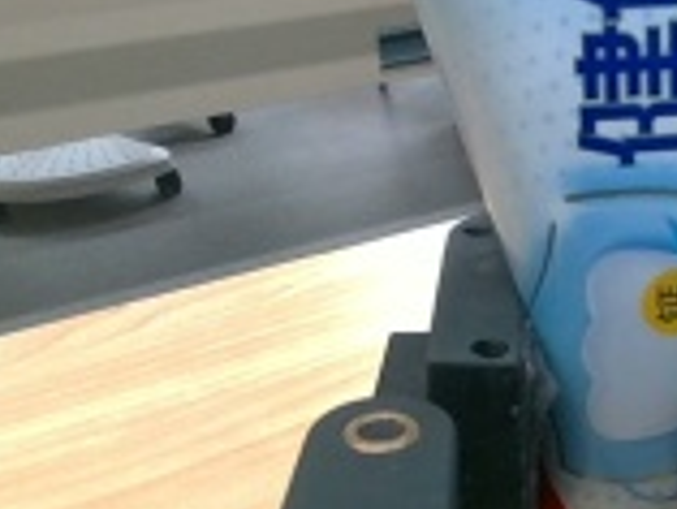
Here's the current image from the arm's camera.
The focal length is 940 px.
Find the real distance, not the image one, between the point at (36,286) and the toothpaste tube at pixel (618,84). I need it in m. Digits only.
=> 1.780
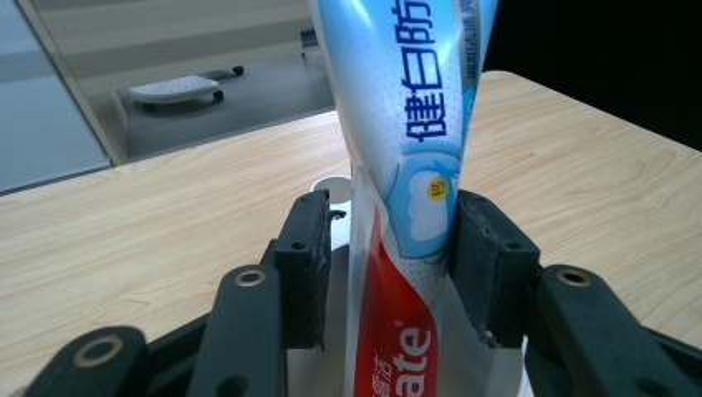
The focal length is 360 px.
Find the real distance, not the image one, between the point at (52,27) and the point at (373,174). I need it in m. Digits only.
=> 1.410
